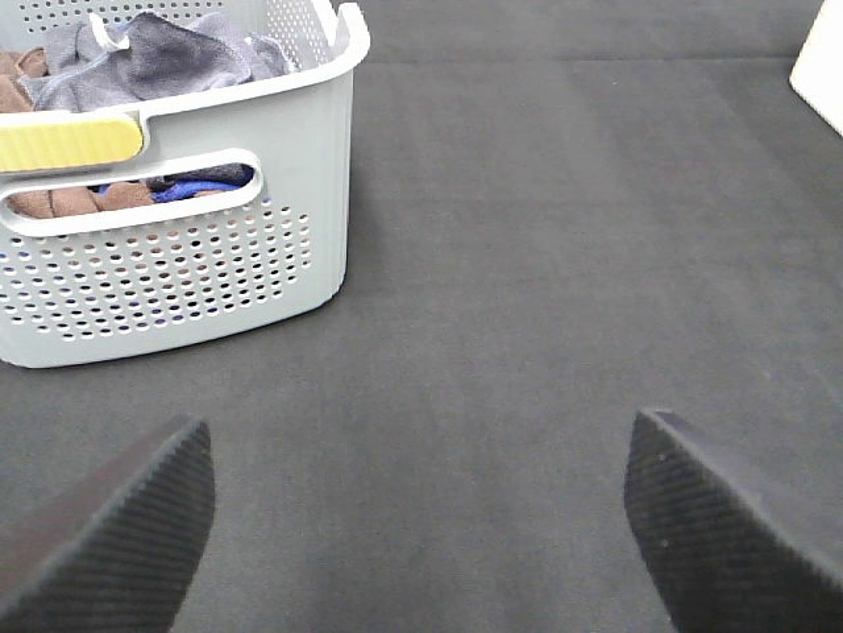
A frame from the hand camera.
Is the grey perforated basket @ (x=186, y=282) still farther away than 20 cm along the line the tool tip is pointing?
yes
What vertical correction in the tool frame aligns the tool tip with the greyish-purple towel @ (x=160, y=60)?
up 5.8 cm
What is the lateral distance, with direction, from the gripper tips to the greyish-purple towel @ (x=160, y=60)?
left 17.9 cm
Would the hand remain short of the greyish-purple towel @ (x=160, y=60) following a 20 cm forward move along its axis?
yes
Whether the grey perforated basket @ (x=186, y=282) is to the gripper's right.
no
